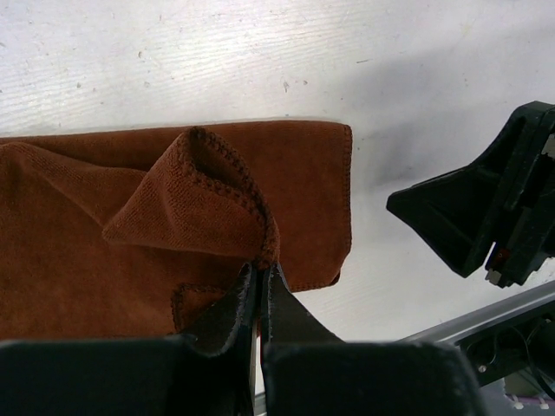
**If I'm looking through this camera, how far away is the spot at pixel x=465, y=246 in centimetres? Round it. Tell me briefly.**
Along the camera's viewing axis, the spot at pixel x=465, y=246 is 20cm out.

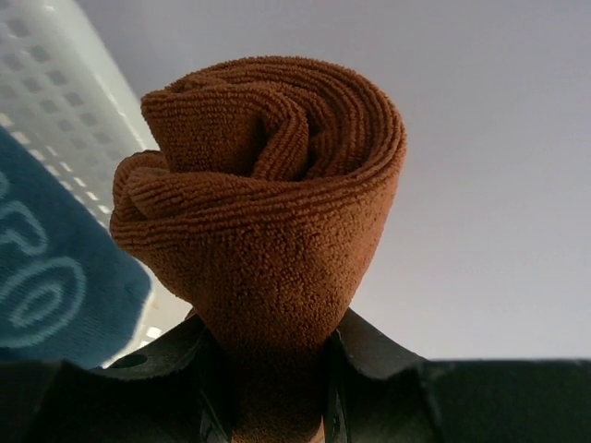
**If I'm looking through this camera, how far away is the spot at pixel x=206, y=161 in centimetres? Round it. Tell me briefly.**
Along the camera's viewing axis, the spot at pixel x=206, y=161 is 9cm out.

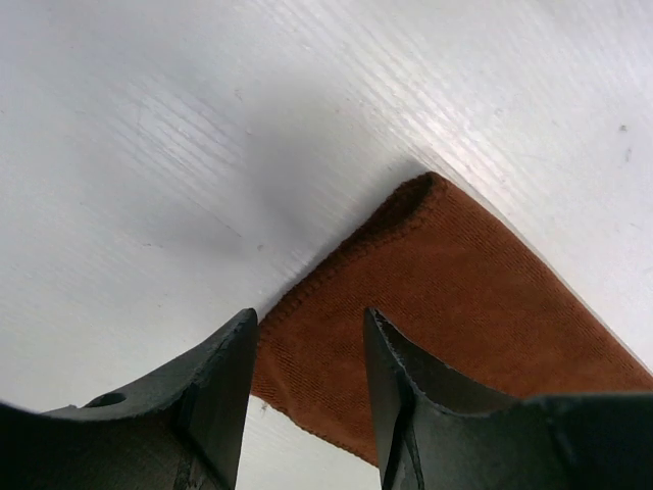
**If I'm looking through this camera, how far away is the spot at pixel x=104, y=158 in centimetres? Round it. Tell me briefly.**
Along the camera's viewing axis, the spot at pixel x=104, y=158 is 15cm out.

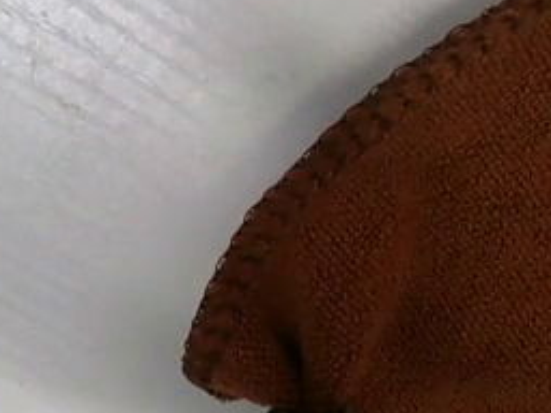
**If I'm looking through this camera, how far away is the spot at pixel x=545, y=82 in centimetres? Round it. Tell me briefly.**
Along the camera's viewing axis, the spot at pixel x=545, y=82 is 12cm out.

